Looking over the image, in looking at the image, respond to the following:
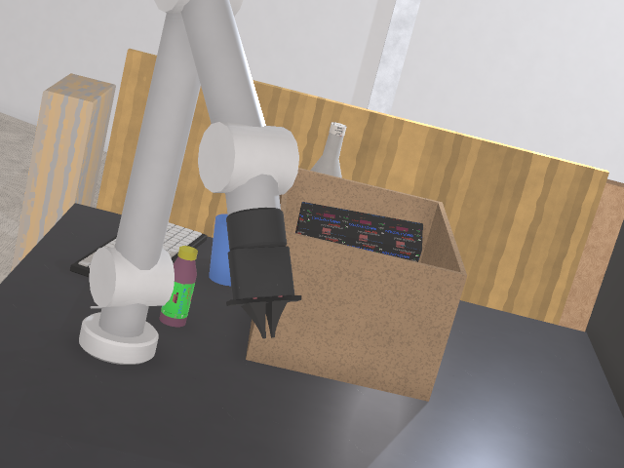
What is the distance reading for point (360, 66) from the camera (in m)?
4.629

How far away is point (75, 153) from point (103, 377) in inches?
68.31

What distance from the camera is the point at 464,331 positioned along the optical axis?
2.225 metres

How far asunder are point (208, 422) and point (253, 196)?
36.6 cm

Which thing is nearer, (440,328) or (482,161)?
(440,328)

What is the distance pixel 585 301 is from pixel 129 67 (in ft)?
6.522

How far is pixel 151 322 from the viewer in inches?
75.33

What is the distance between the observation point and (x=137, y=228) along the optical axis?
1.695 m

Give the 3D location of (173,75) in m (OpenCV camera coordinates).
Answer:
(-0.190, -0.217, 1.621)

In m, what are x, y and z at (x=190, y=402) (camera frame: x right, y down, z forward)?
(-0.173, 0.240, 1.685)

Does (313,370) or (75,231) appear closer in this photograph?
(313,370)

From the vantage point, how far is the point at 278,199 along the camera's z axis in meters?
1.480

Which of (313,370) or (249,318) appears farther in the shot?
(249,318)

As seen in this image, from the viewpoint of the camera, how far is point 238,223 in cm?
145.5

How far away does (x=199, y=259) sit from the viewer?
7.342 ft

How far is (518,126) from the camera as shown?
174.15 inches

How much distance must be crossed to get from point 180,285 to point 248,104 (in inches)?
19.06
